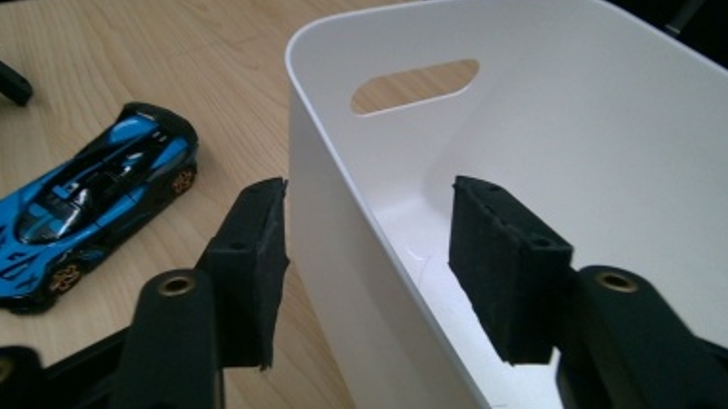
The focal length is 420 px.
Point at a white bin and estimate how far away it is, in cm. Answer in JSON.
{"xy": [591, 119], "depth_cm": 23.8}
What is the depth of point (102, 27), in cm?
40.7
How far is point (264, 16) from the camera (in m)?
0.450
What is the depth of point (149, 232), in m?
0.269
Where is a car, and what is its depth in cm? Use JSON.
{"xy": [42, 236], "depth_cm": 23.2}
